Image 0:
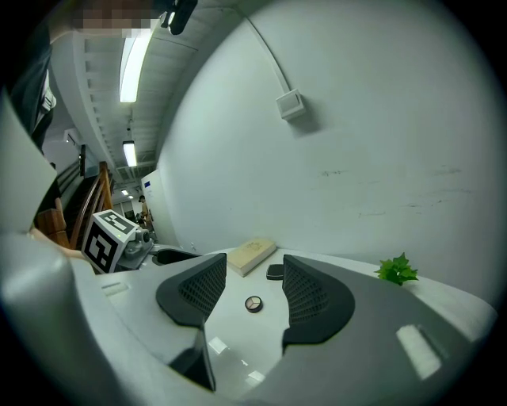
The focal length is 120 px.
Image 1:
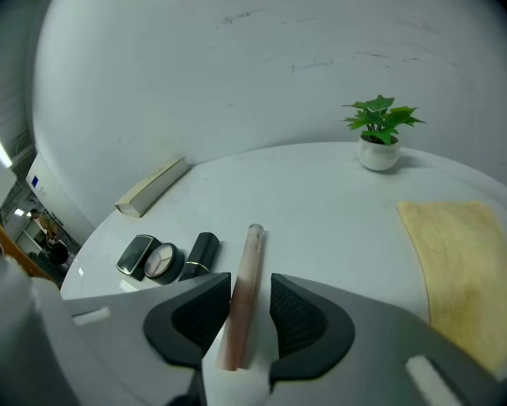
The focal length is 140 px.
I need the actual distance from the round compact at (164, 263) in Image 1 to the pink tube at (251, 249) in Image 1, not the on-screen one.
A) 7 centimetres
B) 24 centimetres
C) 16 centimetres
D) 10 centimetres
D
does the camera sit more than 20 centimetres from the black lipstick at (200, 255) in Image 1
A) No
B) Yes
A
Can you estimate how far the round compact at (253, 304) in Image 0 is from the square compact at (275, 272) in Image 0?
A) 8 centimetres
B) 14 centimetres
B
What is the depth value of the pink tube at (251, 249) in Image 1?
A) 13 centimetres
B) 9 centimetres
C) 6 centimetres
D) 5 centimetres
A
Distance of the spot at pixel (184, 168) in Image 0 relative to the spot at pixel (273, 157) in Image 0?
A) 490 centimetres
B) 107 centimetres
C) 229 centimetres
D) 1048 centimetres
B
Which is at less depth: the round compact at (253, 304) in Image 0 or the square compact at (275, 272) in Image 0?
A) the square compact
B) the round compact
B
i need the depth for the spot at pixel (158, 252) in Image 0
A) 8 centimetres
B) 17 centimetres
B
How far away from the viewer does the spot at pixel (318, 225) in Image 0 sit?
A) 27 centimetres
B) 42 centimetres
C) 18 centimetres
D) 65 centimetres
B
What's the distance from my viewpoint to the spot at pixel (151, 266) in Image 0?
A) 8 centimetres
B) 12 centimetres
B
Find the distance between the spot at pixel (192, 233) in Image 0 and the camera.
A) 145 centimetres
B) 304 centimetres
A
